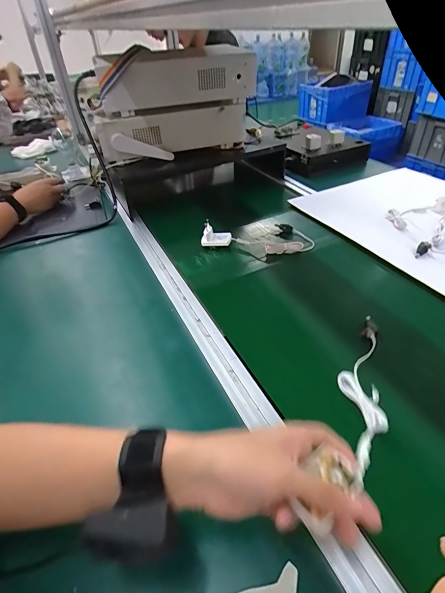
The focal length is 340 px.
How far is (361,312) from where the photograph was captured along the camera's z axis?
586mm

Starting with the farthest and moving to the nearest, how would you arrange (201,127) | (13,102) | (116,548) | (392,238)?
(13,102)
(201,127)
(392,238)
(116,548)

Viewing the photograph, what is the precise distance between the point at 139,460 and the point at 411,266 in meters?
0.571

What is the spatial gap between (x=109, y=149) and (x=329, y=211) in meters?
0.550

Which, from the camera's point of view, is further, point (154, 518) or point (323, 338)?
point (323, 338)

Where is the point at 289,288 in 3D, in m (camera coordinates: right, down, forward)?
(0.122, -0.014, 0.613)

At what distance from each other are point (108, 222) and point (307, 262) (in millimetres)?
482

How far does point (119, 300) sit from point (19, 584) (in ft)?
1.347

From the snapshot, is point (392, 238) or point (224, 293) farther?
point (392, 238)

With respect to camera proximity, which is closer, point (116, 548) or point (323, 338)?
point (116, 548)

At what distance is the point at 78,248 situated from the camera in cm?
73.3

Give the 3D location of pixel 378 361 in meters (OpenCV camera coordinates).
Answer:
(0.268, 0.111, 0.575)

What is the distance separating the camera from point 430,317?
562 mm

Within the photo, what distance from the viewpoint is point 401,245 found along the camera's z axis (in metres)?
0.664

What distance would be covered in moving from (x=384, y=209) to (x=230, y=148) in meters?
0.420

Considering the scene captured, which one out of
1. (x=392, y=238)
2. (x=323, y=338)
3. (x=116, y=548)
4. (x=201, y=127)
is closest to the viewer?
(x=116, y=548)

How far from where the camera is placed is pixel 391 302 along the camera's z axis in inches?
22.81

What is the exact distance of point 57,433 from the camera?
0.957ft

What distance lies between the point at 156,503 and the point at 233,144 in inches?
34.02

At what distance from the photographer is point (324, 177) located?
3.343 feet

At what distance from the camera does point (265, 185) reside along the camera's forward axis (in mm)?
1137

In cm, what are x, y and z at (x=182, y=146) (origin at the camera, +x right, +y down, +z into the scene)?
(-10.3, -38.5, 86.1)

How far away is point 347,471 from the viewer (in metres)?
0.275
